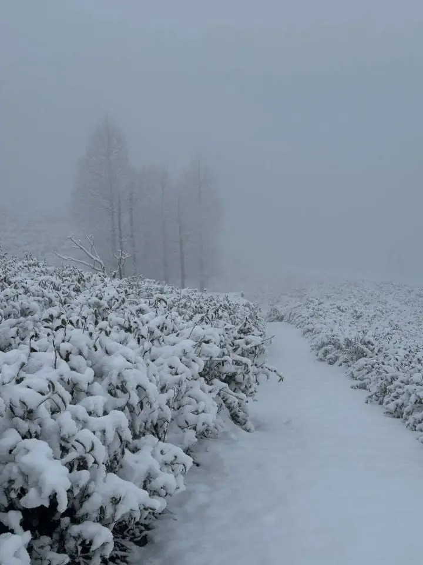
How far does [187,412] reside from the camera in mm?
3400

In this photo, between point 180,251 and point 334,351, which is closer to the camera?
point 334,351

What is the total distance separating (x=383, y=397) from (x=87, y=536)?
6.22 m

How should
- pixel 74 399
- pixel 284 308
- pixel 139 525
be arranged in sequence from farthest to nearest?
pixel 284 308, pixel 139 525, pixel 74 399

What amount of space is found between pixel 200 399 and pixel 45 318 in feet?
4.84

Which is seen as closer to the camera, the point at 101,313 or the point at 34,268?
the point at 101,313

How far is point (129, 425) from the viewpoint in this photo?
2.70 meters

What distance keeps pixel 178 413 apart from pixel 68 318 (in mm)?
1283

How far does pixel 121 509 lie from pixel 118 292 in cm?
321

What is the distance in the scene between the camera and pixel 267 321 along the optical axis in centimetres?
2236

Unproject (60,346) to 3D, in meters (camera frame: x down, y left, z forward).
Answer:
(0.40, 0.94, 2.51)

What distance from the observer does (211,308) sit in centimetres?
625

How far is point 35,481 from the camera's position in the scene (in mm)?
1826

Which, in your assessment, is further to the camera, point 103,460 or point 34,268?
point 34,268

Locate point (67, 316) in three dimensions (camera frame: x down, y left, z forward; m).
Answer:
(0.31, 1.34, 3.76)

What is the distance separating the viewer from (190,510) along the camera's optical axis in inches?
128

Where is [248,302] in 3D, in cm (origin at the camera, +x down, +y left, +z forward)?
(79, -148, 1622)

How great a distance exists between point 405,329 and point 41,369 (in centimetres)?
1540

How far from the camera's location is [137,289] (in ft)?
21.6

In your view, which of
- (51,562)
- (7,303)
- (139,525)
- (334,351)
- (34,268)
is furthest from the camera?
(334,351)

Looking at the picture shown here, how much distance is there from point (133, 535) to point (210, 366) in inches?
77.4

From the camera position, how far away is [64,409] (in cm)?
215

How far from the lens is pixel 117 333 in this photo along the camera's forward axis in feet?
11.3
